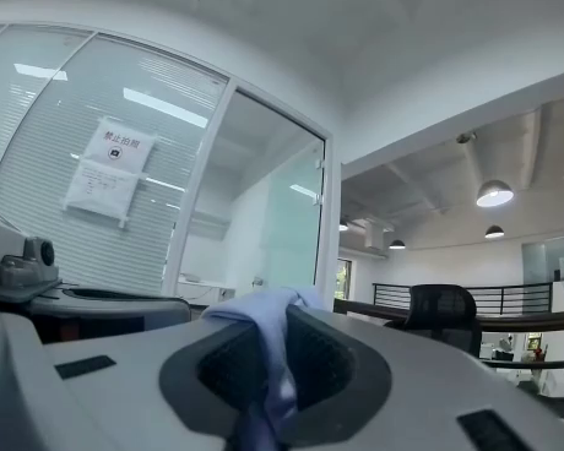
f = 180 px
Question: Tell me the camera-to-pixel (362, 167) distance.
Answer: 155 cm.

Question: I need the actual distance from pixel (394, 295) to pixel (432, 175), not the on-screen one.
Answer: 456 cm.

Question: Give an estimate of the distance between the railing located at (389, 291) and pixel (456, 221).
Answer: 344 cm.

